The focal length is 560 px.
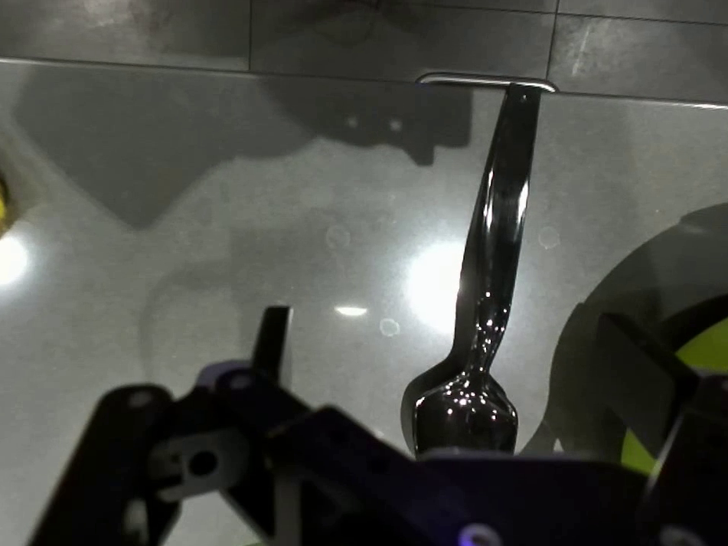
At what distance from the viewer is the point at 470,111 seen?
0.931 ft

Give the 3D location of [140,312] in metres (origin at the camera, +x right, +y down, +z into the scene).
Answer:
(-0.124, 0.022, 0.307)

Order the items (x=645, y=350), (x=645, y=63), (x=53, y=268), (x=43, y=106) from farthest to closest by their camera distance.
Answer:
(x=645, y=63), (x=53, y=268), (x=43, y=106), (x=645, y=350)

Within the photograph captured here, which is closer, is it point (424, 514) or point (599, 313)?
point (424, 514)

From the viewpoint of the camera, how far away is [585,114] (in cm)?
28.6

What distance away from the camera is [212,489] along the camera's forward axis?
4.49 inches

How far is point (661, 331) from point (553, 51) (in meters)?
0.472

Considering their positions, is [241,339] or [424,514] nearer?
[424,514]

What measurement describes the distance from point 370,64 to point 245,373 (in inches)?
24.75

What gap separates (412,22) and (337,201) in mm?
464

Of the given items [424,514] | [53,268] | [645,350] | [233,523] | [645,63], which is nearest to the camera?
[424,514]

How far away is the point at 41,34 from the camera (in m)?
0.658

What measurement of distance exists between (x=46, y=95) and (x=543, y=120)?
250mm

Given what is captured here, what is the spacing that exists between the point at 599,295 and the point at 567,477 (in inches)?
9.40

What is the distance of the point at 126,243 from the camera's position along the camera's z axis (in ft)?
0.975

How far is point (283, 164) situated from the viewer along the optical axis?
0.289 metres

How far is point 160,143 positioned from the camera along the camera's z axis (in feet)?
0.932

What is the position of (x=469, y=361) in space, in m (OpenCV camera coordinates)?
(0.058, 0.049, 0.312)

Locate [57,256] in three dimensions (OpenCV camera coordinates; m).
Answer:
(-0.165, -0.009, 0.298)

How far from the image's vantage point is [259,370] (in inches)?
4.77

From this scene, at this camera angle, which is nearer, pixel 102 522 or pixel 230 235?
pixel 102 522

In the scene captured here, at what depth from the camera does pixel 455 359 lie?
0.317 m

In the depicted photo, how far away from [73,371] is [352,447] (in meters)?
0.281
